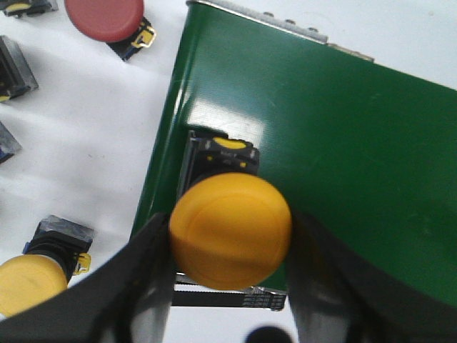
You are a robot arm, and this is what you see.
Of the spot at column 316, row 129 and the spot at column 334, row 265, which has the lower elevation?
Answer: spot at column 316, row 129
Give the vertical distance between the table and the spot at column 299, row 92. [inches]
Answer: 2.7
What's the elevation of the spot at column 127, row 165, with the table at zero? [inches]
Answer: 0.0
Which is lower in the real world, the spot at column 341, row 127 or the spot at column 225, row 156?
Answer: spot at column 341, row 127
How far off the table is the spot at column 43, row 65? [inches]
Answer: 0.0
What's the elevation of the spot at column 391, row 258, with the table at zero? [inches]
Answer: 2.7
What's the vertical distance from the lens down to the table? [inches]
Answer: 10.5
